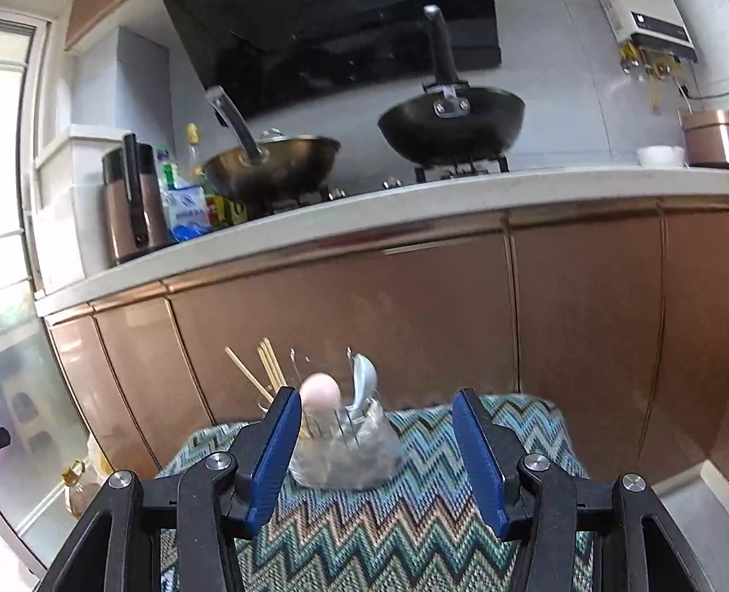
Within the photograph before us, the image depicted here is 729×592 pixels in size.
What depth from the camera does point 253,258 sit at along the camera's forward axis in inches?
20.21

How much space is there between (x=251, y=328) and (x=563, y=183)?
53.2 cm

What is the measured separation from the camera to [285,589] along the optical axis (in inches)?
9.81

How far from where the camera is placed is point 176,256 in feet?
1.73

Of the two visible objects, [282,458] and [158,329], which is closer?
[282,458]

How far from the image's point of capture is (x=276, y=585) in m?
0.25

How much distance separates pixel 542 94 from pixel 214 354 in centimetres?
116.3

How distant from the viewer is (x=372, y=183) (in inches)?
40.35

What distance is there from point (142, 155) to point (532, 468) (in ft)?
2.70

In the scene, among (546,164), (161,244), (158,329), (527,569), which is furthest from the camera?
(546,164)

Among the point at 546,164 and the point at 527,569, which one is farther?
the point at 546,164

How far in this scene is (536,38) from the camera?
808 mm

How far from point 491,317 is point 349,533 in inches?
14.01

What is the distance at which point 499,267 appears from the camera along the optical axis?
1.540 ft

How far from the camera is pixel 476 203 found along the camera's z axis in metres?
0.44

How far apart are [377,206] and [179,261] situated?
346 mm

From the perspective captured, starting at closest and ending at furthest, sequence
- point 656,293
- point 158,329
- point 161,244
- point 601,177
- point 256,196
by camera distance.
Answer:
1. point 601,177
2. point 656,293
3. point 158,329
4. point 161,244
5. point 256,196

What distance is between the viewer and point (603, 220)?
1.398 feet

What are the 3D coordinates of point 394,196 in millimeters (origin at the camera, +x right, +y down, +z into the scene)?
(40, -135, 455)

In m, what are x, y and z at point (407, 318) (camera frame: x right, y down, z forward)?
(0.064, 0.033, 0.508)

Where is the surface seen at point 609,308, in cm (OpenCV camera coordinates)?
(39.7, 1.7, 45.9)

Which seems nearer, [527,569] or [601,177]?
[527,569]

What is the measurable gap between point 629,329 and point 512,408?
26.0 cm
